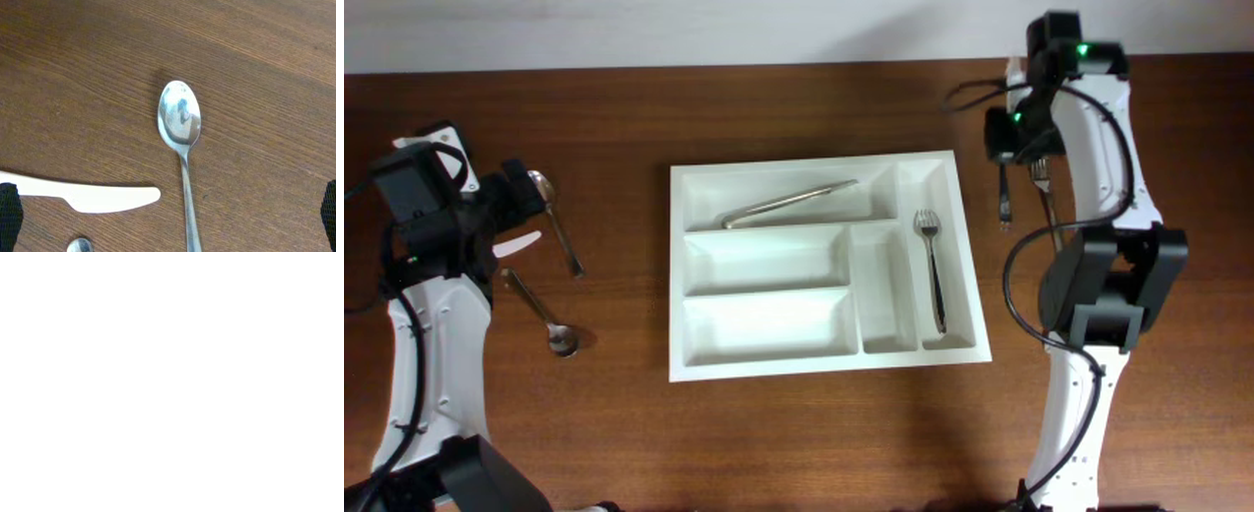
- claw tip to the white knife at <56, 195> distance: 22 centimeters.
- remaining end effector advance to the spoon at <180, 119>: 18 centimeters.
